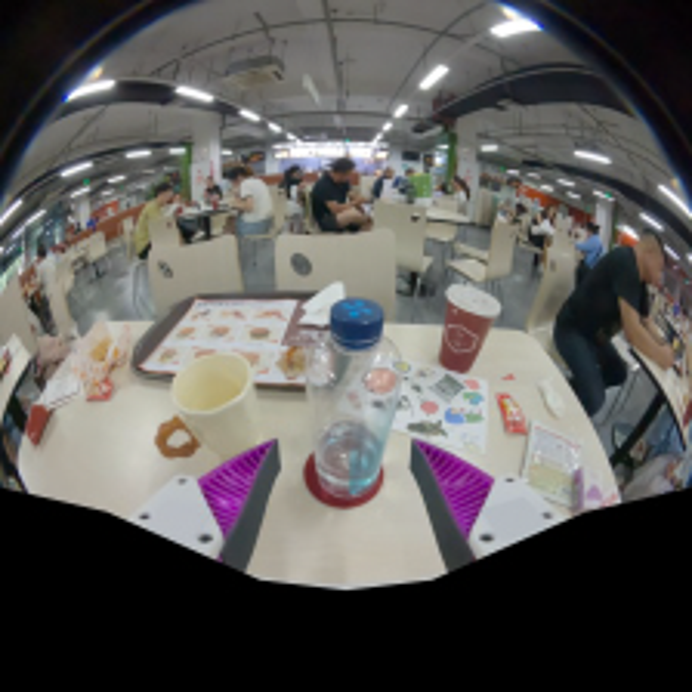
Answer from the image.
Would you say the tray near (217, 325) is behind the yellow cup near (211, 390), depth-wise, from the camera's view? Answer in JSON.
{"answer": true}

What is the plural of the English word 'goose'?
Geese

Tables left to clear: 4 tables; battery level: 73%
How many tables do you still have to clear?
I still have 4 tables to clear.

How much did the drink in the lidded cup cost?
I can't tell the drink's price from the photo.

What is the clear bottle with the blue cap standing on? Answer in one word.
Coaster

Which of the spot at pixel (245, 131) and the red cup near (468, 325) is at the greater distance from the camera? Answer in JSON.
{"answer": "spot at pixel (245, 131)"}

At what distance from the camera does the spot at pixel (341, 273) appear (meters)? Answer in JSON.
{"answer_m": 0.72}

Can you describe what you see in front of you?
I see a light-coloured table in a busy eating area, with a bottle, cups, a tray and scattered wrappers on it, and people sitting at other tables behind.

